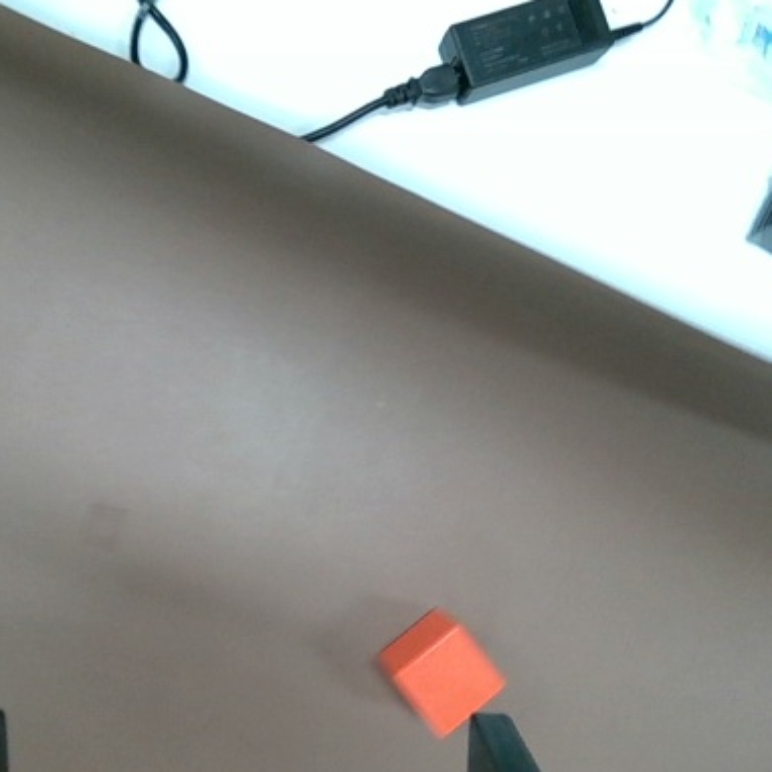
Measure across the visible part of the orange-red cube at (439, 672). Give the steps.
Real size ≈ 5.5 cm
Opposite edges: (406, 700), (476, 642)
Size in the image = √((476 − 406)² + (700 − 642)²) = 91 px
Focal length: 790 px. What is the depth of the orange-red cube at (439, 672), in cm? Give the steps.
Depth = focal length × real size / size in the image = 790 × 5.5 / 91 = 47.7 cm
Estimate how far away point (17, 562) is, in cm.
49.3
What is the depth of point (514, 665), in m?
0.524
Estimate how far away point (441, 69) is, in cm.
54.8
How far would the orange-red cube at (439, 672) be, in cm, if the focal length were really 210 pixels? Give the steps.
Depth = focal length × real size / size in the image = 210 × 5.5 / 91 = 12.7 cm
